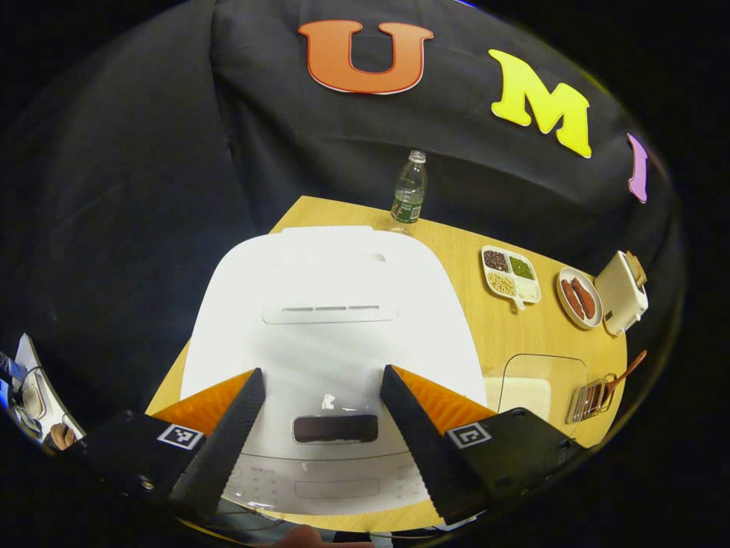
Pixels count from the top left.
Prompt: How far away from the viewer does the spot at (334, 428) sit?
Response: 0.130 meters.

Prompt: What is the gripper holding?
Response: Nothing, it's open and empty.

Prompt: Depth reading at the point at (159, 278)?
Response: 0.505 meters.

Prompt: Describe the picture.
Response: An open gripper is over a large white appliance on a wooden table with a clear bottle, dishes of food and a toaster, in front of a black curtain with colourful letters.

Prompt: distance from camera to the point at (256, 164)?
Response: 0.545 meters.

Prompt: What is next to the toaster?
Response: A white dish of sausage-like reddish-brown food is next to the toaster.

